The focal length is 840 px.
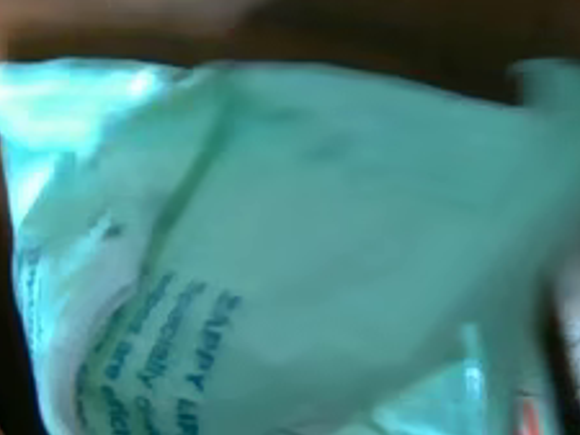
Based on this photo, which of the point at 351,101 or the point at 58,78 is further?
the point at 58,78

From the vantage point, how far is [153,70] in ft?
0.324

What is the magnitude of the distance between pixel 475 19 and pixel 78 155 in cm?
4.6

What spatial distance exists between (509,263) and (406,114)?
0.057 ft

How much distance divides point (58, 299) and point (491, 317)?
4.0cm

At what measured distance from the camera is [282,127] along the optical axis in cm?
8.1

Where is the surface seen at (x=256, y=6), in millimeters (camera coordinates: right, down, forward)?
(-3, -22, 93)

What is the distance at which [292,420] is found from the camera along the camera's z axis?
0.075 m

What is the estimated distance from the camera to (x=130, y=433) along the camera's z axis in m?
0.076

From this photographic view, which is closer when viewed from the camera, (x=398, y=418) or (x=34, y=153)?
(x=398, y=418)

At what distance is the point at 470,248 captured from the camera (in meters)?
0.077

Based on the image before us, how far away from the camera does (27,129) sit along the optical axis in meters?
0.107

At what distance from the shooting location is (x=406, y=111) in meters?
0.081

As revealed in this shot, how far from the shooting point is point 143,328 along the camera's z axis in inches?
3.01

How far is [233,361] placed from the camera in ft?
0.245

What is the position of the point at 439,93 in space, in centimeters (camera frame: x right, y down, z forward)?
(1.5, -1.2, 8.4)

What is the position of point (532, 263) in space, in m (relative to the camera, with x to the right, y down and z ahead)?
(0.024, 0.005, 0.081)

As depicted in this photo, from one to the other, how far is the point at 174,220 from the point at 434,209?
0.079 feet

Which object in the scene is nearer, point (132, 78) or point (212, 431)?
point (212, 431)
